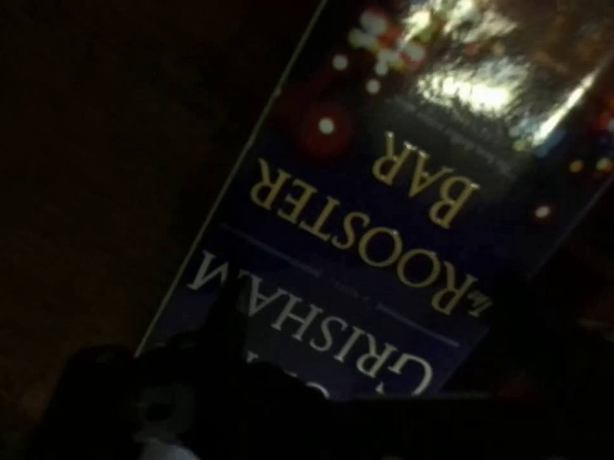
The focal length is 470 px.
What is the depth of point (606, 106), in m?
0.135
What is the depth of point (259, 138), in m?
0.140
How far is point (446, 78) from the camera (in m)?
0.134
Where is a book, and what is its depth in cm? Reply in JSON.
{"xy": [462, 110], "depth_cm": 13.6}
